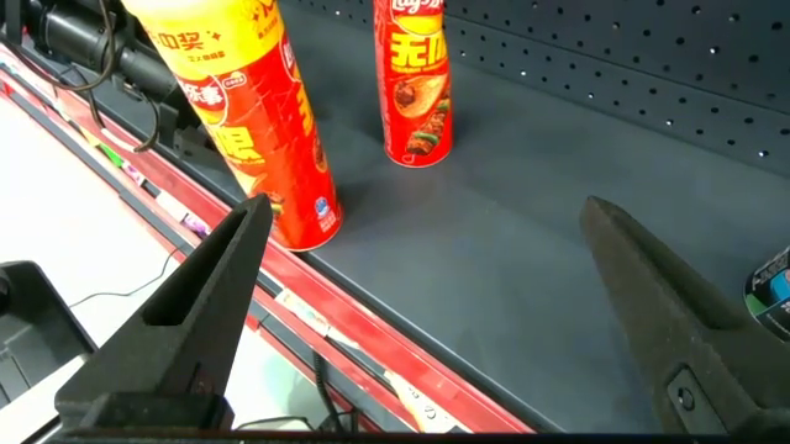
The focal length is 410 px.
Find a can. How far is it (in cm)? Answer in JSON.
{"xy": [412, 61], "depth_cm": 28.1}
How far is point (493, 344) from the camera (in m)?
0.275
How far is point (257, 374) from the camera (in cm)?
118.9
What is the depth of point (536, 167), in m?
0.369
